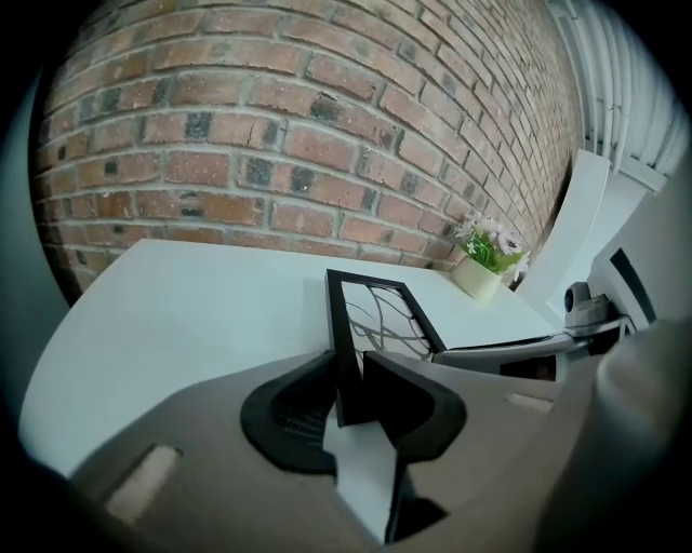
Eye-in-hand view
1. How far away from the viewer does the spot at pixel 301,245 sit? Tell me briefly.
About 0.283 m from the camera.
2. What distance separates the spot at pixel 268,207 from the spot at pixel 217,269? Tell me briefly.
Best guess: 0.120 m.
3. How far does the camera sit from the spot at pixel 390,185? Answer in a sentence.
That's 0.269 m.
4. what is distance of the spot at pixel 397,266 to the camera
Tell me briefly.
0.346 m, roughly.
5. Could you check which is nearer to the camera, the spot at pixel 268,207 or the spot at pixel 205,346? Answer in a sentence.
The spot at pixel 205,346 sits closer.
